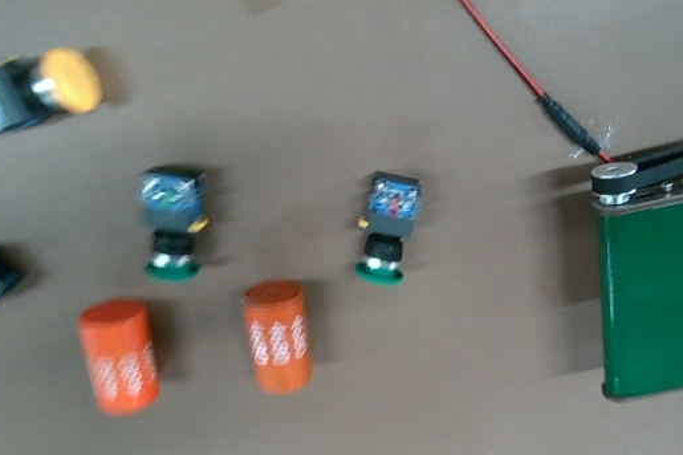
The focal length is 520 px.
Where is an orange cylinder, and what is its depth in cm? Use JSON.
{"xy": [114, 330], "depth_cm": 38.1}
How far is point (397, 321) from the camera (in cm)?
43.2
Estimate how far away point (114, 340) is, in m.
0.383
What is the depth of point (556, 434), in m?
0.493
